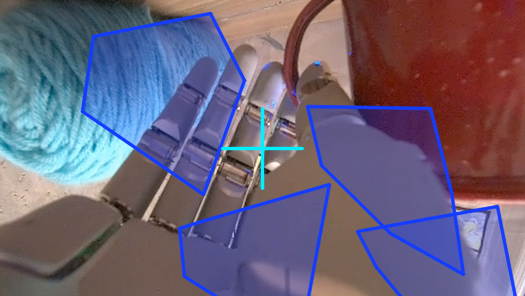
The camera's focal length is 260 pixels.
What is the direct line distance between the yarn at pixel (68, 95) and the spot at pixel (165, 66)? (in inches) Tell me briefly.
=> 2.5 in or so.
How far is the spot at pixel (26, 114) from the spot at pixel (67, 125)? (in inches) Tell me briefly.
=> Roughly 0.7 in.
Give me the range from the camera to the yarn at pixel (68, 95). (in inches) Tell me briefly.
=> About 4.7 in from the camera.
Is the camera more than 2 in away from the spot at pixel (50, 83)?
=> Yes.
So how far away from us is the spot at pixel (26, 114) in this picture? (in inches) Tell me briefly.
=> I'd say 4.5 in.
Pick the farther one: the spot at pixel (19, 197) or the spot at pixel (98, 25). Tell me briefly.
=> The spot at pixel (19, 197), it's more distant.
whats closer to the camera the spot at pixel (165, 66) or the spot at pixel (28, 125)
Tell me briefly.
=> The spot at pixel (28, 125), by the look of it.
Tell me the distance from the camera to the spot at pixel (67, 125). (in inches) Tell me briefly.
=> Roughly 4.8 in.
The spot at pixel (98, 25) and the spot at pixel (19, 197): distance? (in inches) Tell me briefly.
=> The distance is about 17.3 in.
